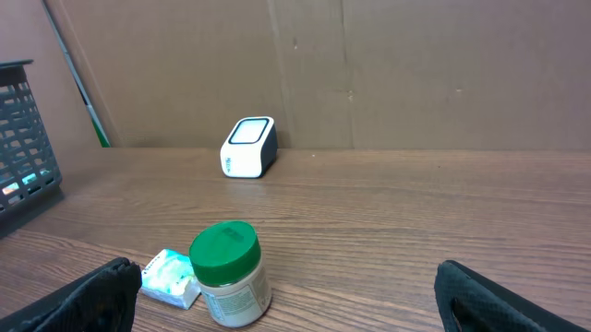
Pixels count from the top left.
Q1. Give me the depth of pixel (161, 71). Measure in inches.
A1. Pixel (161, 71) sits about 30.2 inches away.

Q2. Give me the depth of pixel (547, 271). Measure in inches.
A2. Pixel (547, 271) sits about 11.7 inches away.

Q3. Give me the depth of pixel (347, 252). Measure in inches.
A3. Pixel (347, 252) sits about 14.4 inches away.

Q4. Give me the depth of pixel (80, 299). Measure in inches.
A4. Pixel (80, 299) sits about 2.7 inches away.

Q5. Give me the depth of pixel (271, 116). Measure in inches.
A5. Pixel (271, 116) sits about 27.3 inches away.

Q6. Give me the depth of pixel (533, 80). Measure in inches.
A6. Pixel (533, 80) sits about 18.6 inches away.

